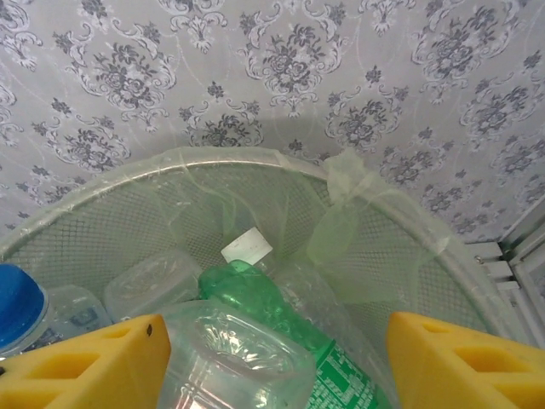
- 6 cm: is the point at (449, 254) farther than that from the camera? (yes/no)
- Yes
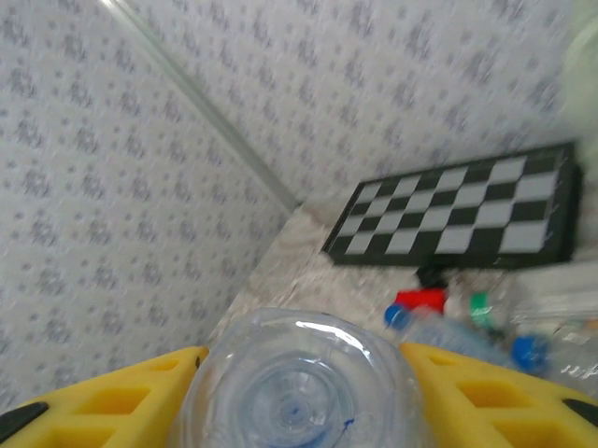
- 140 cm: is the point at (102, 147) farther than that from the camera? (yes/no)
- No
